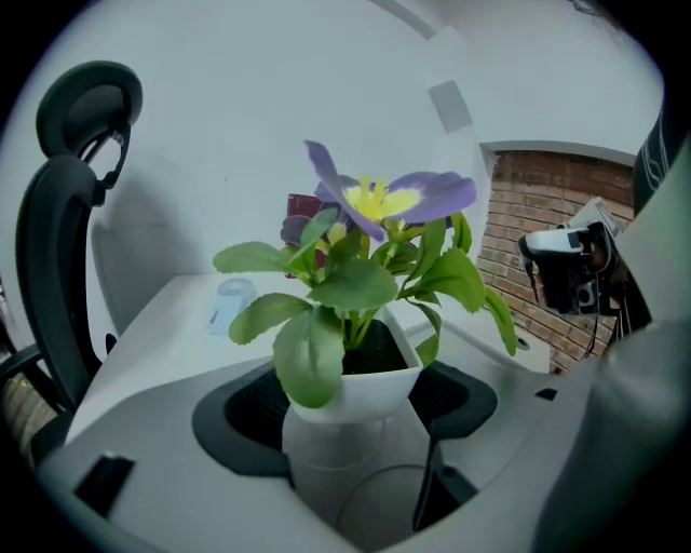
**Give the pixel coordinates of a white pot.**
(362,390)

